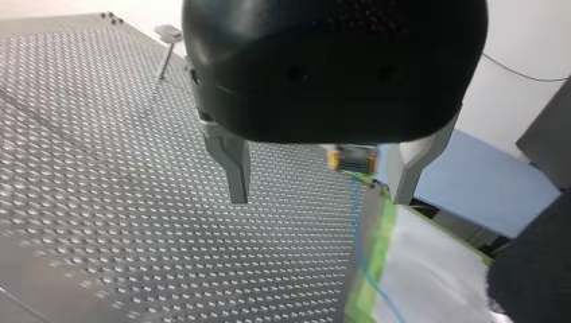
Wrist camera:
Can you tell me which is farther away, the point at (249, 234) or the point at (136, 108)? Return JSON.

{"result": "point at (136, 108)"}

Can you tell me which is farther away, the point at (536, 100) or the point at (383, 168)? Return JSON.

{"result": "point at (536, 100)"}

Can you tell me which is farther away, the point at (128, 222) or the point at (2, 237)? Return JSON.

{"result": "point at (128, 222)"}

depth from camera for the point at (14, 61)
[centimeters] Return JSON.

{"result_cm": 67.0}

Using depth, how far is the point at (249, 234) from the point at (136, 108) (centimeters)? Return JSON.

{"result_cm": 32.3}

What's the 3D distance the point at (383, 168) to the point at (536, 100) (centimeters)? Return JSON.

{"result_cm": 74.3}

